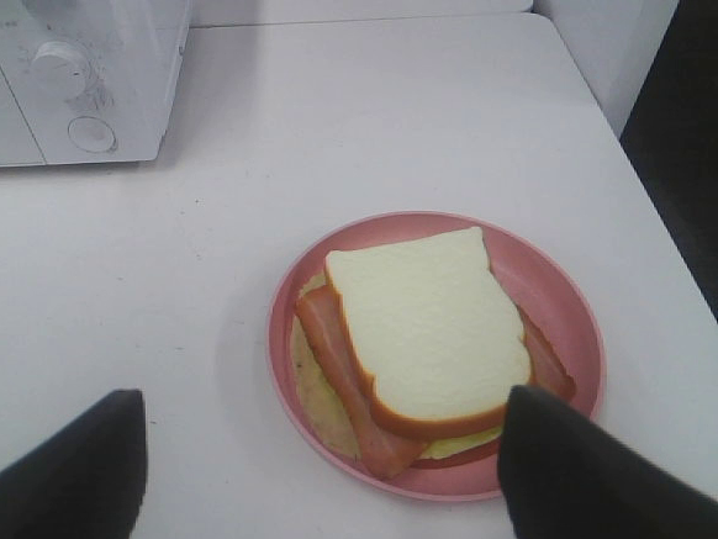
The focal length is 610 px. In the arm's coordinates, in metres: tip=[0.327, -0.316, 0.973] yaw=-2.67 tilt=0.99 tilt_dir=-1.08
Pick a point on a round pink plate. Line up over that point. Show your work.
Round pink plate: pixel (561, 294)
Where the gripper would land: below the picture
Error right in the picture ≈ 0.158 m
Error up in the picture ≈ 0.180 m
Picture right, in the arm's axes = (cos(yaw), sin(yaw)) = (cos(-2.67), sin(-2.67)) = (-0.891, -0.454)
Picture up, in the arm's axes = (-sin(yaw), cos(yaw)) = (0.454, -0.891)
Move = error right × picture right + error up × picture up = 0.158 × (-0.891, -0.454) + 0.180 × (0.454, -0.891) = (-0.059, -0.232) m
New position = tip + move = (0.327, -0.316) + (-0.059, -0.232) = (0.268, -0.548) m
Length of the move = √((-0.059)² + (-0.232)²) = 0.239 m
Already lined up (within 0.02 m)? 0.239 ≥ 0.02, so no
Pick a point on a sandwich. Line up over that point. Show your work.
Sandwich: pixel (428, 331)
Where the gripper would land: below the picture
Error right in the picture ≈ 0.062 m
Error up in the picture ≈ 0.137 m
Picture right, in the arm's axes = (cos(yaw), sin(yaw)) = (cos(-2.67), sin(-2.67)) = (-0.891, -0.454)
Picture up, in the arm's axes = (-sin(yaw), cos(yaw)) = (0.454, -0.891)
Move = error right × picture right + error up × picture up = 0.062 × (-0.891, -0.454) + 0.137 × (0.454, -0.891) = (0.007, -0.150) m
New position = tip + move = (0.327, -0.316) + (0.007, -0.150) = (0.334, -0.466) m
Length of the move = √(0.007² + (-0.150)²) = 0.150 m
Already lined up (within 0.02 m)? 0.150 ≥ 0.02, so no
